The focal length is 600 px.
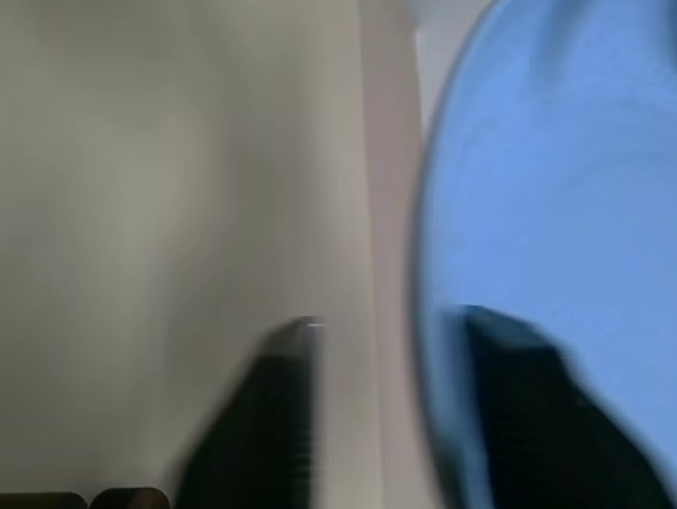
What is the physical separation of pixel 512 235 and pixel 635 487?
61mm

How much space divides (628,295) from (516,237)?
3.3cm

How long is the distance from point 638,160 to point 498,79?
0.048 metres

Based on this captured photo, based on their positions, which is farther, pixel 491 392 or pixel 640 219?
pixel 640 219

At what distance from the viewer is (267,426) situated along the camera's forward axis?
2.78 inches

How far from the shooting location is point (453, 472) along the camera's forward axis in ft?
0.257

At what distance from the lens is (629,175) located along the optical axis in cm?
14.0

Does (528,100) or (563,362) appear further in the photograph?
(528,100)

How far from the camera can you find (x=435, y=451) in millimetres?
81

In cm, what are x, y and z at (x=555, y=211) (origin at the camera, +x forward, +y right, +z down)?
(12.7, 4.6, -0.9)

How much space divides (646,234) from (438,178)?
67mm

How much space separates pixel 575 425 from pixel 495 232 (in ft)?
0.175

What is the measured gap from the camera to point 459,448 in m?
0.078

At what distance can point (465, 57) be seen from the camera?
108 mm

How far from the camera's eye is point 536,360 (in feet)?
0.251

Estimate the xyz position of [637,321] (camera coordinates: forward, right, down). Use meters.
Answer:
(0.131, 0.066, 0.015)

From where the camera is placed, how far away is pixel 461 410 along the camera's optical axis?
0.080 metres

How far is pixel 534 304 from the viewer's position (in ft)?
0.387

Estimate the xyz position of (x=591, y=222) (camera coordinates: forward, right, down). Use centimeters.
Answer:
(13.2, 5.6, -0.7)
